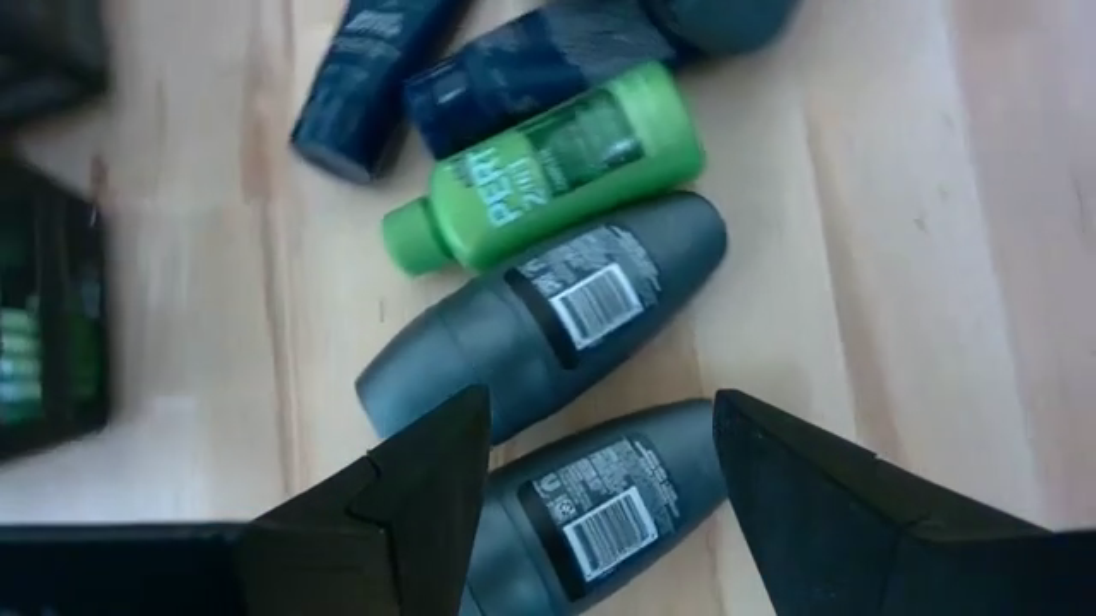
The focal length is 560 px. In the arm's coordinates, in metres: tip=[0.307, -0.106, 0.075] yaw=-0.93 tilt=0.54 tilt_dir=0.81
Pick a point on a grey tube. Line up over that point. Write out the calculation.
Grey tube: pixel (598, 512)
Spot straight below the gripper: (607, 412)
Gap right in the picture ≈ -0.003 m
Gap up in the picture ≈ -0.025 m
Picture right, in the arm's axes = (cos(yaw), sin(yaw)) = (cos(-0.93), sin(-0.93)) = (0.598, -0.802)
Picture up, in the arm's axes = (-sin(yaw), cos(yaw)) = (0.802, 0.598)
Move = gap right * picture right + gap up * picture up = -0.003 * (0.598, -0.802) + (-0.025) * (0.802, 0.598) = (-0.022, -0.013) m
New position = tip + move = (0.307, -0.106) + (-0.022, -0.013) = (0.285, -0.119) m
Distance to move = sqrt((-0.022)^2 + (-0.013)^2) = 0.026 m
Lined up to begin with (within 0.02 m)? 0.026 >= 0.02, so no
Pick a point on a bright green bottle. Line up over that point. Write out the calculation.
Bright green bottle: pixel (548, 163)
Spot straight below the gripper: (607, 412)
Gap right in the picture ≈ -0.016 m
Gap up in the picture ≈ 0.069 m
Picture right, in the arm's axes = (cos(yaw), sin(yaw)) = (cos(-0.93), sin(-0.93)) = (0.598, -0.802)
Picture up, in the arm's axes = (-sin(yaw), cos(yaw)) = (0.802, 0.598)
Move = gap right * picture right + gap up * picture up = -0.016 * (0.598, -0.802) + 0.069 * (0.802, 0.598) = (0.046, 0.054) m
New position = tip + move = (0.307, -0.106) + (0.046, 0.054) = (0.353, -0.052) m
Distance to move = sqrt(0.046^2 + 0.054^2) = 0.071 m
Lined up to begin with (within 0.02 m)? 0.071 >= 0.02, so no
